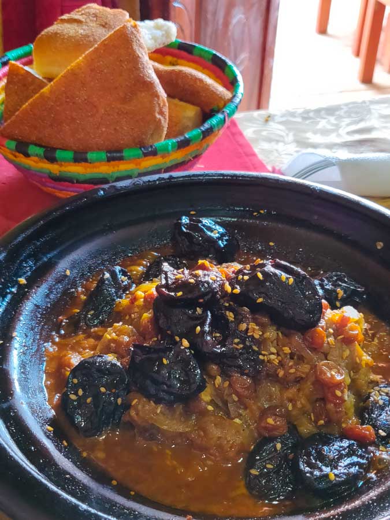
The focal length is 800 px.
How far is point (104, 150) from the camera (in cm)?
55.4
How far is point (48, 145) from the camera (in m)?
0.56
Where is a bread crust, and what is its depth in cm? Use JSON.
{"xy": [192, 86], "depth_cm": 63.0}
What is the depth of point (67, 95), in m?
0.55
